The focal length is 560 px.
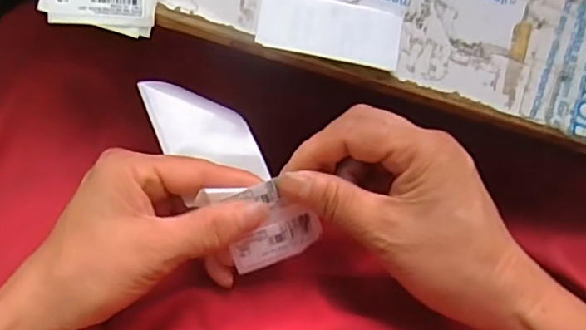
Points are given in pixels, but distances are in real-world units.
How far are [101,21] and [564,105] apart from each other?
266mm

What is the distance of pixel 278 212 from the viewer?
0.296m

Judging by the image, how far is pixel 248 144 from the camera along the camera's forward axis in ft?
1.042

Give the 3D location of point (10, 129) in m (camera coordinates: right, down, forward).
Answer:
(-0.175, -0.022, 0.343)

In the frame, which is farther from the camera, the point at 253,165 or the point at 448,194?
the point at 253,165

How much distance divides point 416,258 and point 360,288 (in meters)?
0.077

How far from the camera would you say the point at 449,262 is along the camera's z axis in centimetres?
24.9

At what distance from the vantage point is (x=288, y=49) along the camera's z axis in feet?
0.973

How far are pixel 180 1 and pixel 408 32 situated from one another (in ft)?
0.418

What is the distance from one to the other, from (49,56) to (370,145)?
0.217m

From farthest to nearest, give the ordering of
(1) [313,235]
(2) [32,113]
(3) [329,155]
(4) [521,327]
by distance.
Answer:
1. (2) [32,113]
2. (1) [313,235]
3. (3) [329,155]
4. (4) [521,327]

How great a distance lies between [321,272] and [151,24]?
0.560 feet

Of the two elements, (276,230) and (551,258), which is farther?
(551,258)

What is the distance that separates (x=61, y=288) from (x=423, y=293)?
16.5 centimetres

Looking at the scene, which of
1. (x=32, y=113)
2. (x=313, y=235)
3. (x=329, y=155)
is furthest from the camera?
(x=32, y=113)

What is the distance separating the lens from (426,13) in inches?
12.49

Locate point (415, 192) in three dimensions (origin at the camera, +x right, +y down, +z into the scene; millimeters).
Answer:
(56, 13, 258)

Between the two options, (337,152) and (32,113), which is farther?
(32,113)

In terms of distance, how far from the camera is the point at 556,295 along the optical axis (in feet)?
0.836

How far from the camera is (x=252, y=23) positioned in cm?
30.0

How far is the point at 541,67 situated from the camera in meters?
0.328

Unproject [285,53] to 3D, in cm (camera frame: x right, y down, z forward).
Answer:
(-0.4, -6.2, 31.0)

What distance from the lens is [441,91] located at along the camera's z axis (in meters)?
0.318
